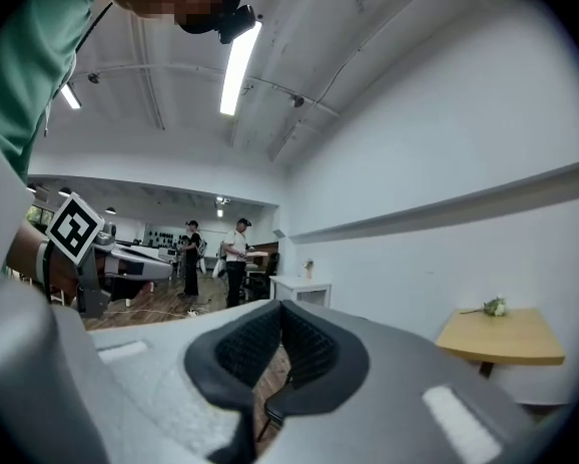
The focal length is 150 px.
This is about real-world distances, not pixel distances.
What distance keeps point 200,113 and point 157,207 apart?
15.380 feet

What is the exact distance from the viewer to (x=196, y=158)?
2478 millimetres

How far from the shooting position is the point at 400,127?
3.528 ft

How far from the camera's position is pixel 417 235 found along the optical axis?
1.079 meters

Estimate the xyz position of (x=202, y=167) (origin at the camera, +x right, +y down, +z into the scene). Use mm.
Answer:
(-1689, -1247, 2531)

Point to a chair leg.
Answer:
(263, 429)

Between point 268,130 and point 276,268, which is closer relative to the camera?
point 268,130

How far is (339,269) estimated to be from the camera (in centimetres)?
189.9

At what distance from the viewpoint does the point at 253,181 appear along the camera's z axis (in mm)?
2989

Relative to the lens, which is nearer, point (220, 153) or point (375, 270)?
point (375, 270)

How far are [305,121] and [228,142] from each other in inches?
68.28

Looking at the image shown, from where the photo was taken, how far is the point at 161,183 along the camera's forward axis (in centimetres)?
216.2

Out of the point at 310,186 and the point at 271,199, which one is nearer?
the point at 310,186

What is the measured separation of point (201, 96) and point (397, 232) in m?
3.246

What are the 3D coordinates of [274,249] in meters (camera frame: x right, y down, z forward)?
(-0.374, 0.444, 3.869)

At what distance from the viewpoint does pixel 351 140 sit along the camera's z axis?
1672 millimetres

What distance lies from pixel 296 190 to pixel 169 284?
4365 millimetres

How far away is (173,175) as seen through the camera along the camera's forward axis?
89.37 inches
